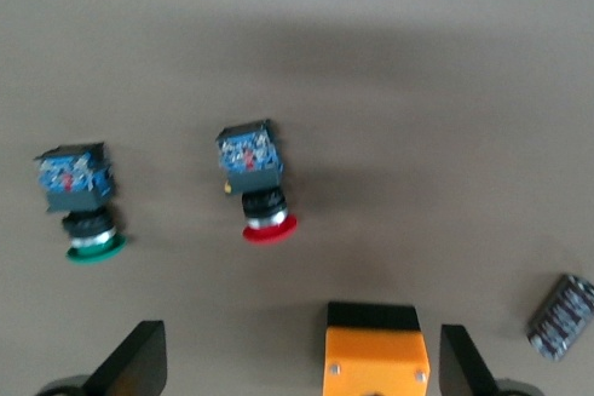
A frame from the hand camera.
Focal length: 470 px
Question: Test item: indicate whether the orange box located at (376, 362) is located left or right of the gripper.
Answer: right

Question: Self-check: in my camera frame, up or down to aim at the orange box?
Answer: down

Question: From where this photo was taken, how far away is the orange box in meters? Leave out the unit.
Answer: 0.315

